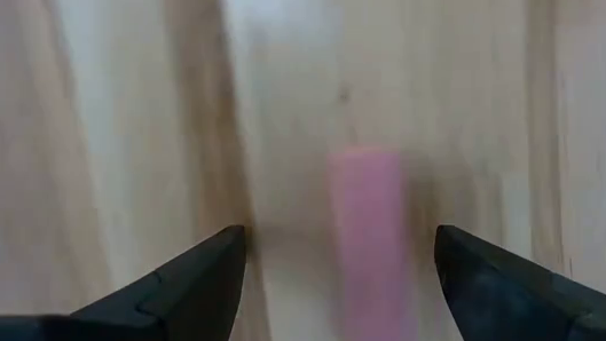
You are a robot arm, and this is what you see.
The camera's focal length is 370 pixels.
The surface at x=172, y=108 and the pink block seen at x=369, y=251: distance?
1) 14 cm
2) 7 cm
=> 2)
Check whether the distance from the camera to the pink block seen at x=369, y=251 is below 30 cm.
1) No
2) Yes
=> 2)
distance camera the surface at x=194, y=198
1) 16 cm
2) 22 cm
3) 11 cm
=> 3)
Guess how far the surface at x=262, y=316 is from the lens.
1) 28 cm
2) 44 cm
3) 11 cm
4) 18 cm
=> 3)
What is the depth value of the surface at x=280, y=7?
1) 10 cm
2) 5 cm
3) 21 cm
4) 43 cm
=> 1)
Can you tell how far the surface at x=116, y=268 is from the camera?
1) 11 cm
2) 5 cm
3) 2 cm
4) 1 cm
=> 1)
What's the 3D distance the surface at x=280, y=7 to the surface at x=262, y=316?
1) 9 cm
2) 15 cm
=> 1)
